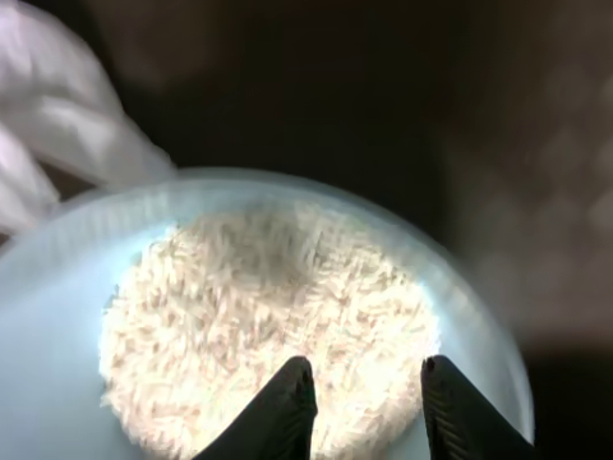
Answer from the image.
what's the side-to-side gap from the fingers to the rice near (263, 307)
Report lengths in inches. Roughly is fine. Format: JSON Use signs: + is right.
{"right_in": -1}
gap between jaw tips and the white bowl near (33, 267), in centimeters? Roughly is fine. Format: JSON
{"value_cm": 8}
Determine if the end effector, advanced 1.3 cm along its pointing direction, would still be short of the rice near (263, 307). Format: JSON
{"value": true}
